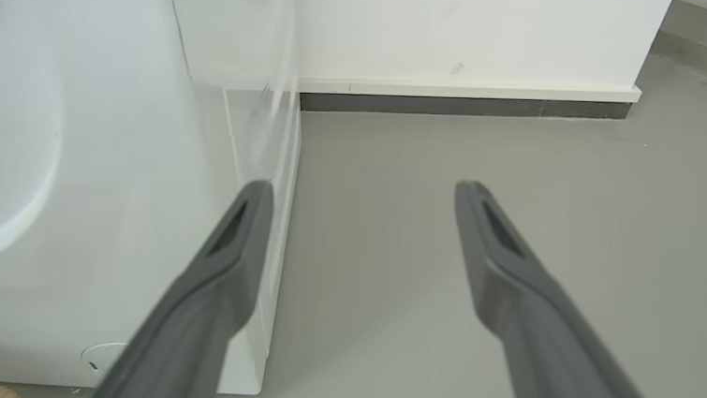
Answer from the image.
Query: Of pixel [10, 182] and pixel [434, 383], which sits deeper in the scene?
Result: pixel [434, 383]
Query: If I'm looking through this camera, how far away is pixel [110, 175]? Answer in cm.
Result: 29.1
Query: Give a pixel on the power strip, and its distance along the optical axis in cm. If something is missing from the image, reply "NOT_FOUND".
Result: NOT_FOUND
